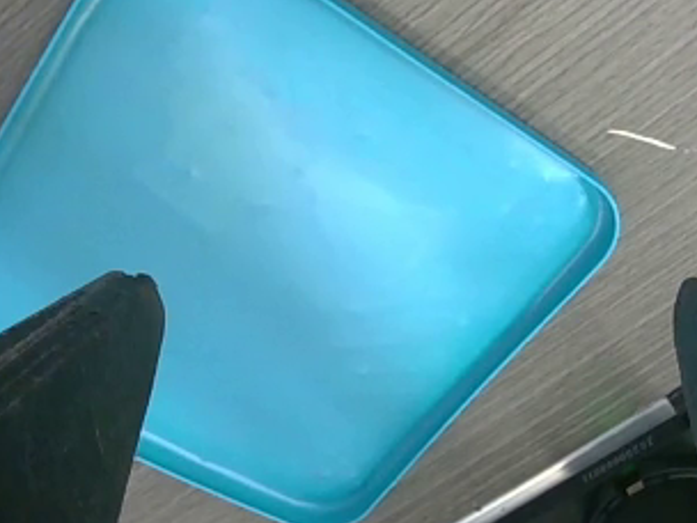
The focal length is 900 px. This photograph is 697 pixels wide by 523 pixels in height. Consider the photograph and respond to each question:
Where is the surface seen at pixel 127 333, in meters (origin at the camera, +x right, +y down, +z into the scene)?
(-0.032, 0.010, 0.138)

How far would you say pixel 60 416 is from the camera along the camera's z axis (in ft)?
0.38

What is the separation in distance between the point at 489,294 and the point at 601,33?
101 millimetres

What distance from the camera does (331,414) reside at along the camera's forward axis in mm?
352

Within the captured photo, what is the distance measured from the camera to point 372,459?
364 mm

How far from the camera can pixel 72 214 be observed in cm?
30.9

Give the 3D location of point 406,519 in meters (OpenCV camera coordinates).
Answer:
(0.025, 0.106, 0.382)

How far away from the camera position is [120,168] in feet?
0.98

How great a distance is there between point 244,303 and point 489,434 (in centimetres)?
11.1

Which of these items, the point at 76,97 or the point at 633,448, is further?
the point at 633,448

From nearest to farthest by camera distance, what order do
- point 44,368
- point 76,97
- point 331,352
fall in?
point 44,368, point 76,97, point 331,352

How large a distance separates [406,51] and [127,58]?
0.09 m

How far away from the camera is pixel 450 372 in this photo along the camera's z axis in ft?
1.12

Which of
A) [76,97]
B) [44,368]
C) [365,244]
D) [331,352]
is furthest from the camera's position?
[331,352]

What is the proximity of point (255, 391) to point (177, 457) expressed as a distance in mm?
44

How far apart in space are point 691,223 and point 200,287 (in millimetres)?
173

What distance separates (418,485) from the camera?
0.37 metres

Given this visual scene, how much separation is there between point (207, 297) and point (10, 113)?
0.295ft

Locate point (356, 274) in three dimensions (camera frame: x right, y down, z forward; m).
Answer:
(0.003, 0.004, 0.318)

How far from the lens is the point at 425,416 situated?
351 mm

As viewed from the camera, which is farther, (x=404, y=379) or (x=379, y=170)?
(x=404, y=379)

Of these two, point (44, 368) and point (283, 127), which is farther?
point (283, 127)

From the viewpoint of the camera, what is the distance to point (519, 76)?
0.28 m
